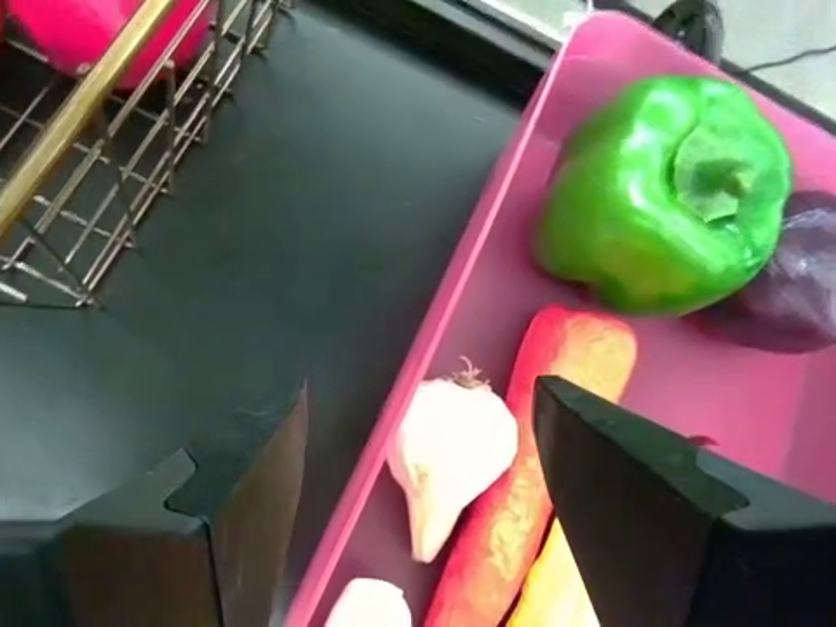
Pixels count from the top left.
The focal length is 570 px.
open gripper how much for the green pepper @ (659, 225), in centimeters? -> 7.3 cm.
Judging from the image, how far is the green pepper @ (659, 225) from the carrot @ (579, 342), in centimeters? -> 4.7 cm.
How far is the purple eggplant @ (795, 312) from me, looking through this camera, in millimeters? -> 201 mm.
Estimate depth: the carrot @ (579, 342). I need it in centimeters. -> 19.8 cm.
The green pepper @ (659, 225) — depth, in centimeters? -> 17.6 cm.
